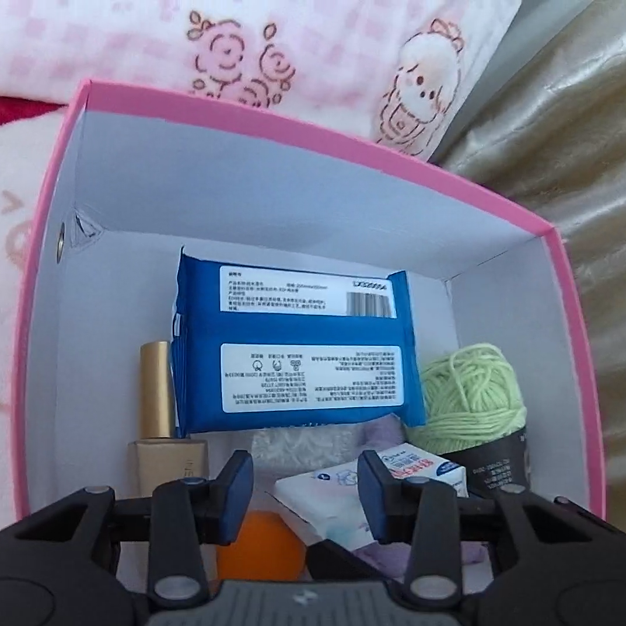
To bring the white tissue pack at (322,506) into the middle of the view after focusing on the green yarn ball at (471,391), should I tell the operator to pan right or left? Left.
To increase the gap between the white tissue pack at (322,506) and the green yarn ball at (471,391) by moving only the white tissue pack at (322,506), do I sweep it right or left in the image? Left.
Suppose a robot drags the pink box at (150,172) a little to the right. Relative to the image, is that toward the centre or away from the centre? Toward the centre.
